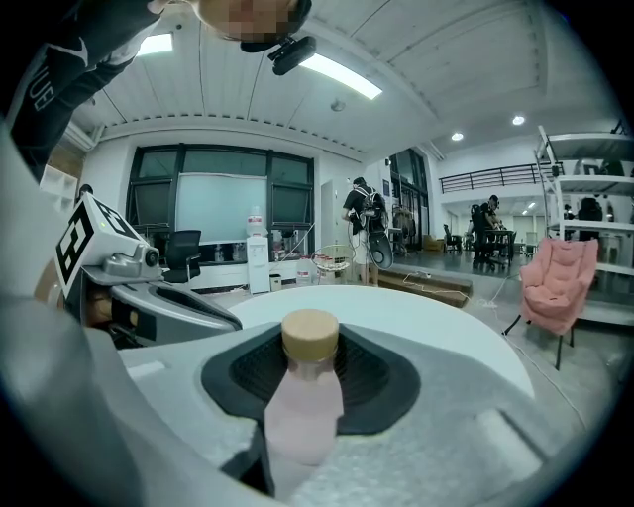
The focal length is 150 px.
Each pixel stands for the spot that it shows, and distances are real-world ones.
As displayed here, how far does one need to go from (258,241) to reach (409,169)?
6.218 m

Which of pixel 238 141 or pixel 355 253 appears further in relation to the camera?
pixel 238 141

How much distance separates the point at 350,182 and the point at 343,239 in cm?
107.4

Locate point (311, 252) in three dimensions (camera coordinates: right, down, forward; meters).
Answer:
(-0.055, 0.041, 3.153)

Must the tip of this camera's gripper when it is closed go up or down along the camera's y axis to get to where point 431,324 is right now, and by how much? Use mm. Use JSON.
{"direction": "down", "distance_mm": 100}

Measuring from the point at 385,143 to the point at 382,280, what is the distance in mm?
2806

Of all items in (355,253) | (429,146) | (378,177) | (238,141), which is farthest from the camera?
(429,146)

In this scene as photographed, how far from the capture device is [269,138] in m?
2.274

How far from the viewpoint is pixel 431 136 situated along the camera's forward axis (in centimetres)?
184.8

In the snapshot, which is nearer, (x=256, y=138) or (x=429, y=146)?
(x=256, y=138)

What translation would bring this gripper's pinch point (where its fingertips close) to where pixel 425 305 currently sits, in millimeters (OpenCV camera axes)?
(278, 82, 197)

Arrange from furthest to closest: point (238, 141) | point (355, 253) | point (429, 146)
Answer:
point (429, 146)
point (238, 141)
point (355, 253)

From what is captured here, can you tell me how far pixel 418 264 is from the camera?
264.3 cm

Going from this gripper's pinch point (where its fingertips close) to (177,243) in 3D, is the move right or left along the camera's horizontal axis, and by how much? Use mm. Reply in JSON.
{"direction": "left", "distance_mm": 1840}

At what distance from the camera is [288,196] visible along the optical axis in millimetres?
2907

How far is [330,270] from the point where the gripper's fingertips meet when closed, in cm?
165.6

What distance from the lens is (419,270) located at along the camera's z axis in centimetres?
227.4

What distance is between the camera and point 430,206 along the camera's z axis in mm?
5235

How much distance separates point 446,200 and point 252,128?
24.321ft

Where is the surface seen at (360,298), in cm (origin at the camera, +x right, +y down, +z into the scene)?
(12.3, 13.0, 38.2)

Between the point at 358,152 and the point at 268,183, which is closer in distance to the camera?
the point at 268,183

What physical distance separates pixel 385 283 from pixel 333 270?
1.127 meters

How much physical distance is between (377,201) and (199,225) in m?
2.793

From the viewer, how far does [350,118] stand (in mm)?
2028

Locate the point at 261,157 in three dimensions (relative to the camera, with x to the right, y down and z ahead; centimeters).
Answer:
(-105.5, -183.6, 261.8)

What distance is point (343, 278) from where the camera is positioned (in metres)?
2.552

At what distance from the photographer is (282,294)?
0.374 m
